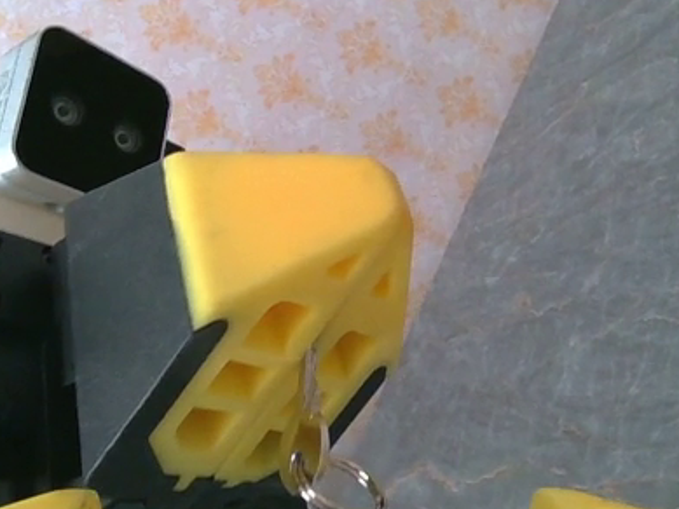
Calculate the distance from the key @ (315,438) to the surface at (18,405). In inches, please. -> About 2.3 inches
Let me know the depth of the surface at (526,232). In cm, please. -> About 57.0 centimeters
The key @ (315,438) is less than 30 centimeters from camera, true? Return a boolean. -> True
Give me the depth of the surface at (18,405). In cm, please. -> About 13.0 centimeters
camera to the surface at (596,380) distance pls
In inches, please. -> About 16.5 inches
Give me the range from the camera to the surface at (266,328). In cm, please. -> About 11.3 centimeters
